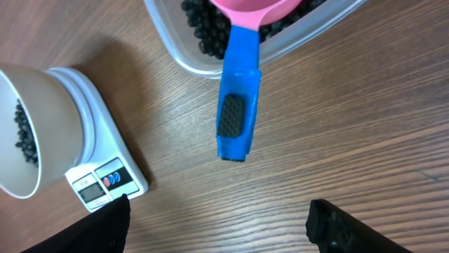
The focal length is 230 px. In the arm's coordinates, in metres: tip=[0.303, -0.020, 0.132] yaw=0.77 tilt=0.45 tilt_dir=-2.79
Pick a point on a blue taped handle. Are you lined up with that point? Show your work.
Blue taped handle: pixel (242, 74)
Going straight down, the gripper lands at: (282, 129)
Error right in the image ≈ -0.013 m
Error up in the image ≈ 0.053 m
Image right, in the arm's axes = (cos(yaw), sin(yaw)) = (cos(0.77), sin(0.77)) = (0.718, 0.696)
Image up, in the arm's axes = (-sin(yaw), cos(yaw)) = (-0.696, 0.718)
Move = error right × image right + error up × image up = -0.013 × (0.718, 0.696) + 0.053 × (-0.696, 0.718) = (-0.046, 0.029) m
Target = tip + move = (0.303, -0.020) + (-0.046, 0.029) = (0.257, 0.009) m
Length of the move = √((-0.046)² + 0.029²) = 0.054 m
Lined up (within 0.02 m)? 0.054 ≥ 0.02, so no
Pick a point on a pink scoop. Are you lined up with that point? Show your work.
Pink scoop: pixel (250, 13)
Going straight down, the gripper lands at: (282, 129)
Error right in the image ≈ -0.012 m
Error up in the image ≈ 0.090 m
Image right, in the arm's axes = (cos(yaw), sin(yaw)) = (cos(0.77), sin(0.77)) = (0.718, 0.696)
Image up, in the arm's axes = (-sin(yaw), cos(yaw)) = (-0.696, 0.718)
Move = error right × image right + error up × image up = -0.012 × (0.718, 0.696) + 0.090 × (-0.696, 0.718) = (-0.071, 0.056) m
Target = tip + move = (0.303, -0.020) + (-0.071, 0.056) = (0.232, 0.036) m
Length of the move = √((-0.071)² + 0.056²) = 0.090 m
Lined up (within 0.02 m)? 0.090 ≥ 0.02, so no
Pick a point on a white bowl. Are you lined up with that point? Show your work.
White bowl: pixel (29, 85)
Going straight down, the gripper lands at: (282, 129)
Error right in the image ≈ -0.255 m
Error up in the image ≈ 0.039 m
Image right, in the arm's axes = (cos(yaw), sin(yaw)) = (cos(0.77), sin(0.77)) = (0.718, 0.696)
Image up, in the arm's axes = (-sin(yaw), cos(yaw)) = (-0.696, 0.718)
Move = error right × image right + error up × image up = -0.255 × (0.718, 0.696) + 0.039 × (-0.696, 0.718) = (-0.210, -0.149) m
Target = tip + move = (0.303, -0.020) + (-0.210, -0.149) = (0.093, -0.169) m
Length of the move = √((-0.210)² + (-0.149)²) = 0.257 m
Lined up (within 0.02 m)? 0.257 ≥ 0.02, so no
